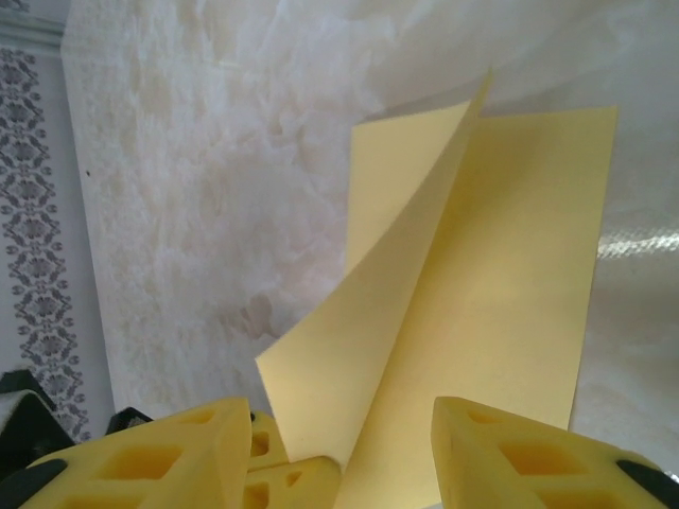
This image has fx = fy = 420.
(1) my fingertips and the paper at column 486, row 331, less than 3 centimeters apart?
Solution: No
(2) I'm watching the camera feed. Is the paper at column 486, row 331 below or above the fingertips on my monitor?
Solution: Above
